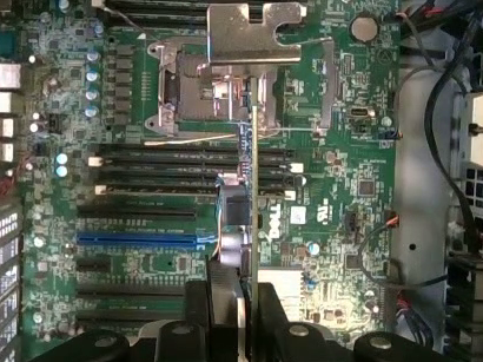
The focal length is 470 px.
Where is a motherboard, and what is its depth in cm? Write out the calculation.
Position in the image: (128, 139)
Endpoints: (15, 161), (394, 161)
Size in pixels = 394 - 15 = 379 px
Actual size ≈ 28.6 cm
Depth = focal length × actual size / size in pixels = 470 × 28.6 / 379 = 35.5 cm
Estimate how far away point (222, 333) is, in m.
0.121
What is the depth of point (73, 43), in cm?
34.8
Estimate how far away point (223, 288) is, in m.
0.136
